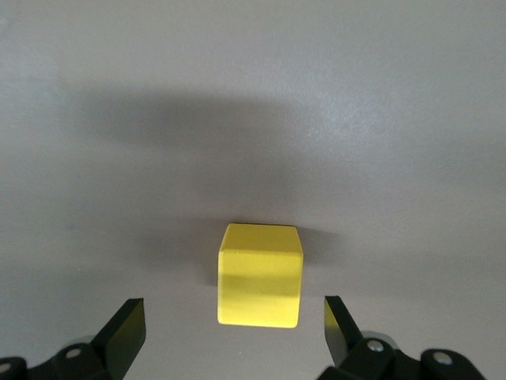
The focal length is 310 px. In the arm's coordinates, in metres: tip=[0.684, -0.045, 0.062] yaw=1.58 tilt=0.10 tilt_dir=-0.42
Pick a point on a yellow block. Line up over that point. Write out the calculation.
Yellow block: pixel (261, 255)
Going straight down, the gripper lands at: (237, 285)
Offset right in the image ≈ 0.014 m
Offset up in the image ≈ 0.019 m
Image right, in the arm's axes = (cos(yaw), sin(yaw)) = (cos(1.58), sin(1.58)) = (-0.009, 1.000)
Image up, in the arm's axes = (-sin(yaw), cos(yaw)) = (-1.000, -0.009)
Move = offset right * image right + offset up * image up = 0.014 * (-0.009, 1.000) + 0.019 * (-1.000, -0.009) = (-0.019, 0.014) m
Goal = tip + move = (0.684, -0.045) + (-0.019, 0.014) = (0.665, -0.031) m
Length of the move = sqrt((-0.019)^2 + 0.014^2) = 0.024 m
Lined up before moving (within 0.02 m)? 0.024 >= 0.02, so no
